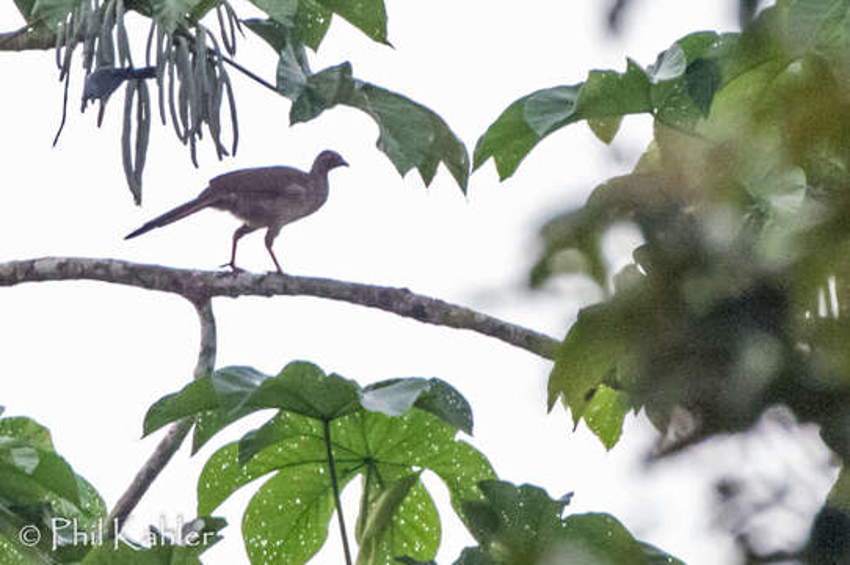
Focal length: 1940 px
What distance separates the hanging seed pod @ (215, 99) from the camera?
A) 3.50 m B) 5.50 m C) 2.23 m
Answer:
A
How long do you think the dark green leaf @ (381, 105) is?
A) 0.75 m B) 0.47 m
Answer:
B
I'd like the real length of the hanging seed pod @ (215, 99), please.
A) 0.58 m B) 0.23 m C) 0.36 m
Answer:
B
